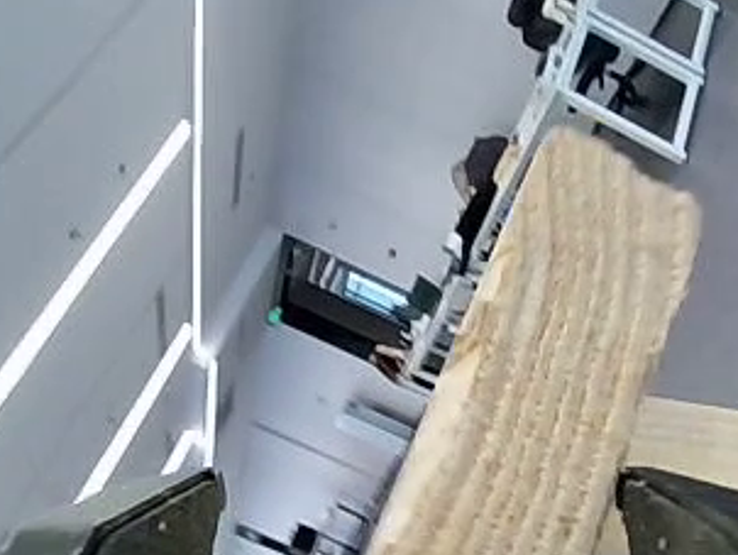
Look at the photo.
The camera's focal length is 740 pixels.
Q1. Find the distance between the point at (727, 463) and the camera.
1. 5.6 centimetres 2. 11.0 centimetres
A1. 2

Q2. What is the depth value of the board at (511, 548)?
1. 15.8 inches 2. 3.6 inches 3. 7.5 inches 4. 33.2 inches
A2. 2

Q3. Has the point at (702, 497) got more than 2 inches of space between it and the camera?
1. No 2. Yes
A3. 2

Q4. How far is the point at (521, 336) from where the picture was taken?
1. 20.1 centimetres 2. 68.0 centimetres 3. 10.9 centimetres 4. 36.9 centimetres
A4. 3

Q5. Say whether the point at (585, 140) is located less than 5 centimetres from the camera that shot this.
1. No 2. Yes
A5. 1

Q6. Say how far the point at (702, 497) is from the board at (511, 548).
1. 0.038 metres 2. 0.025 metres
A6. 2

